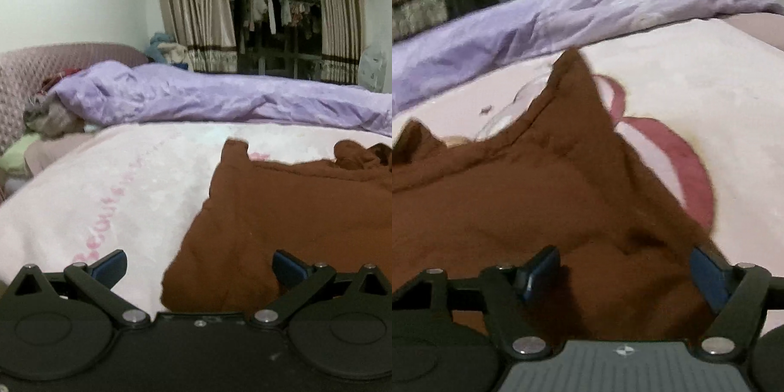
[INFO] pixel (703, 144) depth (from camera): 27.4 centimeters
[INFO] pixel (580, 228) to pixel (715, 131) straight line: 18.4 centimeters
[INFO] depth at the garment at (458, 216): 21.6 centimeters
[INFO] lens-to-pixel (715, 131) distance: 28.4 centimeters
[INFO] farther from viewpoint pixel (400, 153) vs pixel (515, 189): pixel (400, 153)
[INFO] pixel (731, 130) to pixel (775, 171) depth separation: 5.4 centimeters
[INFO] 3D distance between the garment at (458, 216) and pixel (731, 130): 24.7 centimeters
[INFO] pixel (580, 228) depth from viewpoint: 17.4 centimeters
